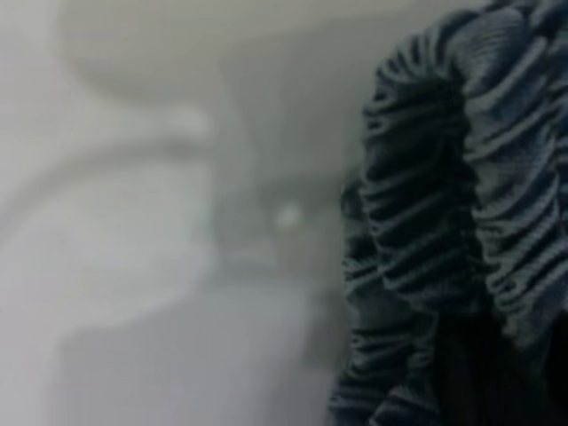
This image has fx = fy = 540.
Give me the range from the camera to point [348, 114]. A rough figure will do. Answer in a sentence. In camera coordinates, point [348, 114] has a depth of 0.13 m.
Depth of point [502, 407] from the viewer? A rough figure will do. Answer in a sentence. From the lens, point [502, 407] is about 0.09 m away.
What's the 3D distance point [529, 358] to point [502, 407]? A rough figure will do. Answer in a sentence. distance from point [529, 358] to point [502, 407] is roughly 0.02 m
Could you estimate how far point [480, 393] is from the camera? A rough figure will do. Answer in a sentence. The depth of point [480, 393] is 0.09 m.
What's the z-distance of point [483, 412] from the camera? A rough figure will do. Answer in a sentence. In this image, the depth of point [483, 412] is roughly 0.08 m.
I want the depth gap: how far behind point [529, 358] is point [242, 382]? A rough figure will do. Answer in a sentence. Subtracting the depth of point [529, 358] from that of point [242, 382] gives 0.03 m.
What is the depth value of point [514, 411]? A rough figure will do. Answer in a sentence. The depth of point [514, 411] is 0.08 m.
